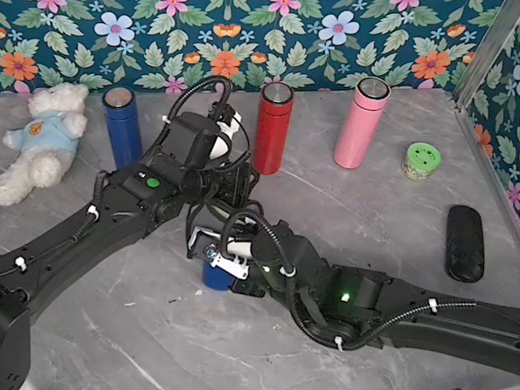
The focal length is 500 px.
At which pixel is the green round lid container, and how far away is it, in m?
(421, 159), 1.045 m
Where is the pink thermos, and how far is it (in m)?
(371, 94), 0.933 m
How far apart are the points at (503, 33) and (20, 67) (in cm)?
109.3
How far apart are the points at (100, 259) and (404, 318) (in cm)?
32.4
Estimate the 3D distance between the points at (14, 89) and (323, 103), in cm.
77.1
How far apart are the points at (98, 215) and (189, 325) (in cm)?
42.7
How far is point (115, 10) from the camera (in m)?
1.088
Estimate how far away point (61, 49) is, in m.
1.157
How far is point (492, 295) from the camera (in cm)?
91.8
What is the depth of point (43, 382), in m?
0.826
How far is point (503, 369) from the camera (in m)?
0.481
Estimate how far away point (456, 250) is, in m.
0.937
